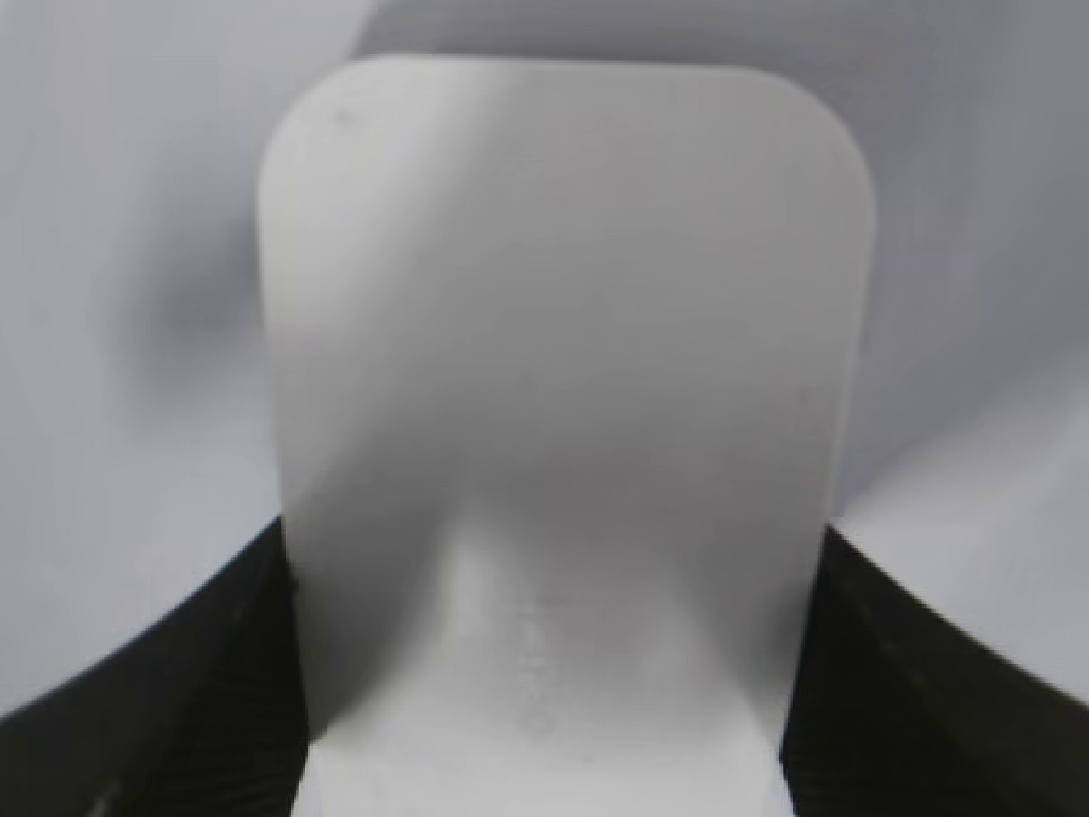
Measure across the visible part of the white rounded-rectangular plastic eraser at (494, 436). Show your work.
True size ≈ 6.4 cm
Opposite edges: (279, 436), (838, 436)
Size in pixels = 838 - 279 = 559 px
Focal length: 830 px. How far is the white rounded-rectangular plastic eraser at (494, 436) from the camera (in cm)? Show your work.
Distance = focal length × true size / size in pixels = 830 × 6.4 / 559 = 9.5 cm
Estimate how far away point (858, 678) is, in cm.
8.5
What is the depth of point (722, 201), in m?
0.087
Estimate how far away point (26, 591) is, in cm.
14.4
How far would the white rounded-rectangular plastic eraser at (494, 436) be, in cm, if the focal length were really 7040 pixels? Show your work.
Distance = focal length × true size / size in pixels = 7040 × 6.4 / 559 = 80.6 cm
